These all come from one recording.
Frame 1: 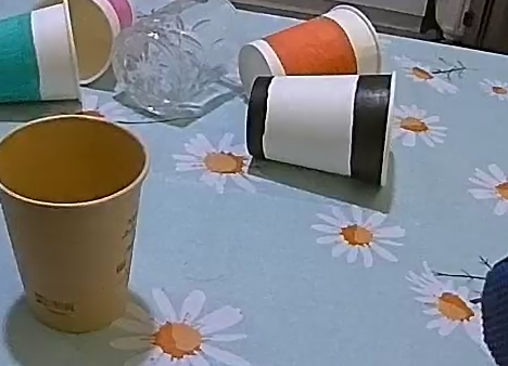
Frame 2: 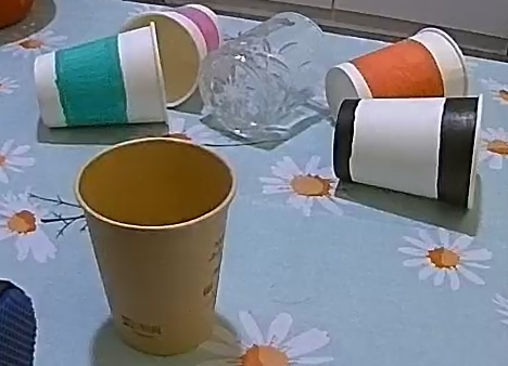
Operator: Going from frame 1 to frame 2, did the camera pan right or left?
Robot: left
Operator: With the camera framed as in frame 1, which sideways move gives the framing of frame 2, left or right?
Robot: left
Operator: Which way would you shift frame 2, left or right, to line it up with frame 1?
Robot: left
